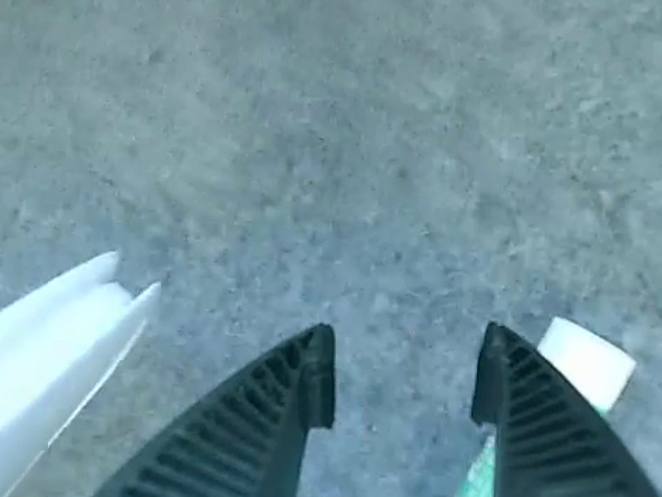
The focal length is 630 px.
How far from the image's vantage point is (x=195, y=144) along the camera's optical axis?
8.89 inches

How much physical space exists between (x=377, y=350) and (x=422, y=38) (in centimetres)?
9.2

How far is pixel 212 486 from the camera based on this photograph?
89 mm

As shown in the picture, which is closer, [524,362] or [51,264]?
[524,362]

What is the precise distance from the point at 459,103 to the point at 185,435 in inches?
4.64

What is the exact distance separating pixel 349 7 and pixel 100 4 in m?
0.119

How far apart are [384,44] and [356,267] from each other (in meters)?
0.068

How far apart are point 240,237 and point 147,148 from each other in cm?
5.7

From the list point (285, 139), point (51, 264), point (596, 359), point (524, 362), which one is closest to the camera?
point (524, 362)

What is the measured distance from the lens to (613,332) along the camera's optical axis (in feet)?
0.481

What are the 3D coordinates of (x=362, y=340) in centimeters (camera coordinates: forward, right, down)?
(18.2, 0.9, 2.6)

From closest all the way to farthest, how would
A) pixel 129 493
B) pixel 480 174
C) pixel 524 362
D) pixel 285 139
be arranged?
pixel 129 493 < pixel 524 362 < pixel 480 174 < pixel 285 139

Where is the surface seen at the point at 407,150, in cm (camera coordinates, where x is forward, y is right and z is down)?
(18.2, 2.2, -2.8)

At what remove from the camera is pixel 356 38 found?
196 millimetres

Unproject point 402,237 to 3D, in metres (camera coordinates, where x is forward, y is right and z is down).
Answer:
(0.179, 0.020, -0.003)

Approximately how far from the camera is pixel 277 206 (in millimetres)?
204

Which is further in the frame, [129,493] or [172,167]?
[172,167]

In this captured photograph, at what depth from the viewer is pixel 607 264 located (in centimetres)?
14.9

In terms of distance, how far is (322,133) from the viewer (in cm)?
19.8

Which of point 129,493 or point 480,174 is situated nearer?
point 129,493

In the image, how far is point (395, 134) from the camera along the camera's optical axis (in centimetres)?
18.4

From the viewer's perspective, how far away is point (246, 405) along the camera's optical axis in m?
0.106

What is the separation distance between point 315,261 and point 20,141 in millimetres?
159
